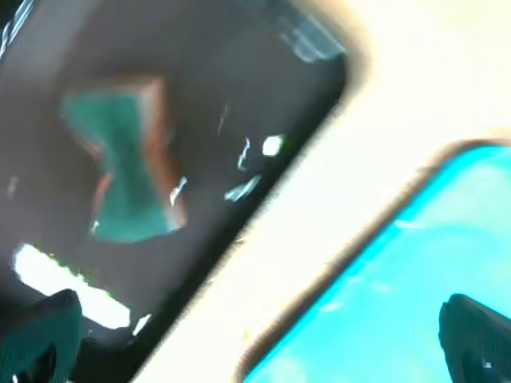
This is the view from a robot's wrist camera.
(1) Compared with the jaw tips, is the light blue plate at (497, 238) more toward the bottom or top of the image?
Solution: Top.
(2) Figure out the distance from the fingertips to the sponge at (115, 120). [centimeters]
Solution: About 17.0 centimeters.
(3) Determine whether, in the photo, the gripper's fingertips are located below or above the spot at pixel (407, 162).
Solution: Below.
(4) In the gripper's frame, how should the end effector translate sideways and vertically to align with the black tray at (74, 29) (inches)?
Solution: Left by 4.4 inches, up by 2.2 inches.
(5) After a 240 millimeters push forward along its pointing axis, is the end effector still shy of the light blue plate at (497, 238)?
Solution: No.
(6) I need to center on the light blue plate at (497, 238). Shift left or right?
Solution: Right.
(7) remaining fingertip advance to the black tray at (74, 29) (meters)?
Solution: About 0.166 meters.
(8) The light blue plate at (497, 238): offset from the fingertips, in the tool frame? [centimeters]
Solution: Right by 19.2 centimeters, down by 10.3 centimeters, forward by 17.7 centimeters.
